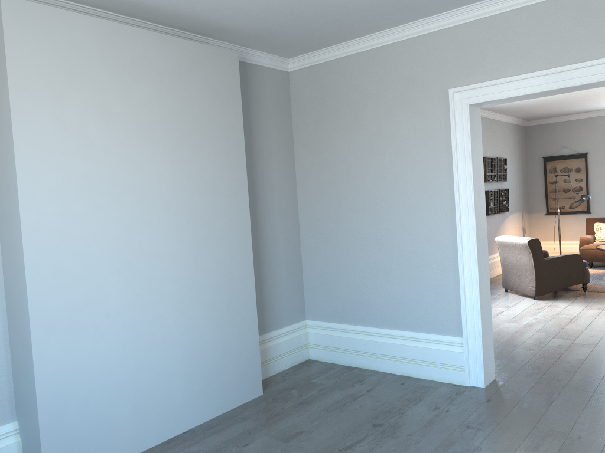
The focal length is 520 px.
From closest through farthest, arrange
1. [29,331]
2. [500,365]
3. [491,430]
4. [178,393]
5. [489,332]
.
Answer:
[29,331] → [491,430] → [178,393] → [489,332] → [500,365]

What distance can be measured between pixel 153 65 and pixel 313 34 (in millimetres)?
1331

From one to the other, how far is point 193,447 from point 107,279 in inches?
45.6

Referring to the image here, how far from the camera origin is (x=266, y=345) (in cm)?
442

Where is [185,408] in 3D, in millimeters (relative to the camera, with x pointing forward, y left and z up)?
(3448, 768, -1222)

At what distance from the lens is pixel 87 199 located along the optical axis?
2.96 metres

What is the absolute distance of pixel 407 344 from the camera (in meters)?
4.20

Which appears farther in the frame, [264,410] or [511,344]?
[511,344]

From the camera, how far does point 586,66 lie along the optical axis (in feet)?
10.7

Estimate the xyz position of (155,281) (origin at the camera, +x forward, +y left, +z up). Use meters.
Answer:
(3.29, 0.93, -0.37)

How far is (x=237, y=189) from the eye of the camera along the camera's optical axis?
3.87 meters

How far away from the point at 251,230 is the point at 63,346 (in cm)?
187

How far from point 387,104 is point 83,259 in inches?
101

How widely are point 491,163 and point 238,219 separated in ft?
19.9

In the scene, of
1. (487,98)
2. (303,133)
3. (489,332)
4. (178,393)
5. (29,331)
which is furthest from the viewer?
(303,133)

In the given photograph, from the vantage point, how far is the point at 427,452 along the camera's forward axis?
2935 millimetres

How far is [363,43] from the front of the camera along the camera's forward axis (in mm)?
4238

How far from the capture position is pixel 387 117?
4193 millimetres

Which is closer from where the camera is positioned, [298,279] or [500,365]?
[500,365]

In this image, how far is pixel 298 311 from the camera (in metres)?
4.80

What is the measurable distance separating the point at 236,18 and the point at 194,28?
1.12ft

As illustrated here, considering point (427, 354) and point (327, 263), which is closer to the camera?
point (427, 354)

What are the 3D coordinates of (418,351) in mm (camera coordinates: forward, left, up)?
(4128, -910, -1016)
